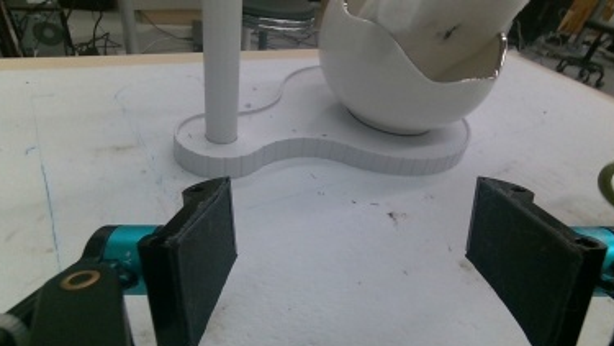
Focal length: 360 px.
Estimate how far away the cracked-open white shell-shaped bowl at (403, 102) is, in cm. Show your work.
True size ≈ 12.0 cm
Edge pixels: (320, 56), (488, 92)
Size in pixels = √((488 - 320)² + (92 - 56)²) = 172 px
Distance from the camera = focal length × true size / size in pixels = 360 × 12.0 / 172 = 25.1 cm
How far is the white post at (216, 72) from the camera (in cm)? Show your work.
True size ≈ 1.8 cm
Edge pixels: (205, 72), (238, 72)
Size in pixels = 238 - 205 = 33 px
Distance from the camera = focal length × true size / size in pixels = 360 × 1.8 / 33 = 19.6 cm
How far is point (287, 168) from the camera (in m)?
0.24
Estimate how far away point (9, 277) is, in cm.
14.7
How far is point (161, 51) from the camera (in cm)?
187.2
